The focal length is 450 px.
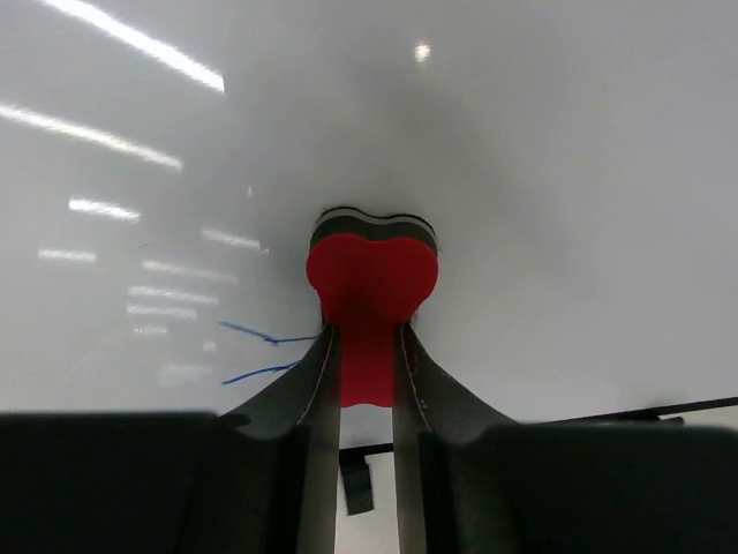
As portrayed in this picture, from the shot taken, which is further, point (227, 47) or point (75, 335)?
point (75, 335)

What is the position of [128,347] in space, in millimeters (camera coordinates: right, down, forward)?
(-100, 27, 185)

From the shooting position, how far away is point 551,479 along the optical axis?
32 mm

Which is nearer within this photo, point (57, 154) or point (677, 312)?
point (57, 154)

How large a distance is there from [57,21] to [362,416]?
0.600 feet

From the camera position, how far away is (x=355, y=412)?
21.4 cm

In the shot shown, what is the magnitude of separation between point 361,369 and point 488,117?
94 millimetres

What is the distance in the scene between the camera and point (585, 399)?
21.6 cm

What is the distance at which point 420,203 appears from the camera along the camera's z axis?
0.15 metres

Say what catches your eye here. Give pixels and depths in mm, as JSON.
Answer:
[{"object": "red eraser", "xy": [371, 276], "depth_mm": 146}, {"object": "whiteboard", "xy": [554, 173], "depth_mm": 149}]

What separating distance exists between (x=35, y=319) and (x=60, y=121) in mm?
84

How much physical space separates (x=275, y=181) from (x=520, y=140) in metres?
0.08

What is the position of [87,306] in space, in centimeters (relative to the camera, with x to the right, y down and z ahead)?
(-11.1, 0.9, 17.4)

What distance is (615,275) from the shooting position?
6.87 inches

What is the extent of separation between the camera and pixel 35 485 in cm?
3.2

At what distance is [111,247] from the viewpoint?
0.16 m

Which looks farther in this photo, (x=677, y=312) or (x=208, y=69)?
(x=677, y=312)

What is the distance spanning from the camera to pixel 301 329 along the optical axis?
183mm
